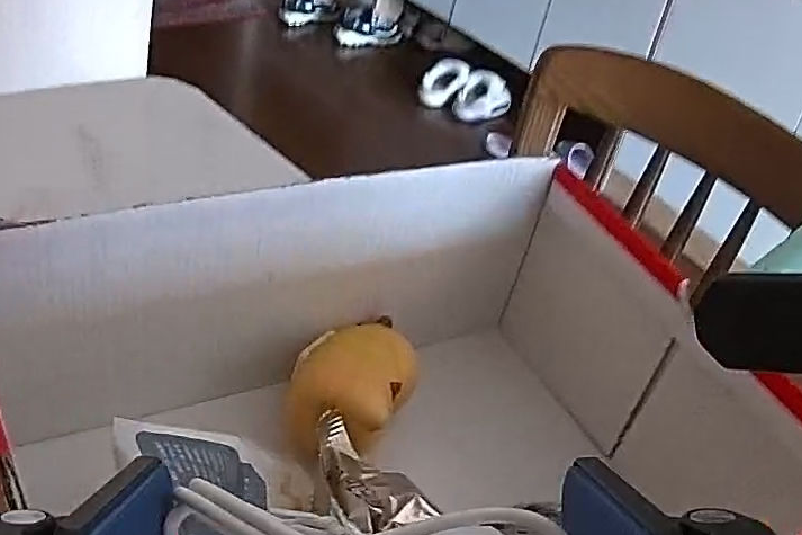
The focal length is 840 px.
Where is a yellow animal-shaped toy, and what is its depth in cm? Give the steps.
Position in the image: (360, 372)
Endpoints: (299, 357), (387, 424)
Apparent span = √((387 - 299)² + (424 - 357)²) = 111 px
Physical span ≈ 4.6 cm
Depth = focal length × physical span / apparent span = 840 × 4.6 / 111 = 34.8 cm
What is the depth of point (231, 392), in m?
0.383
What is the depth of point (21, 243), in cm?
28.0
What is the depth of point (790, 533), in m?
0.301
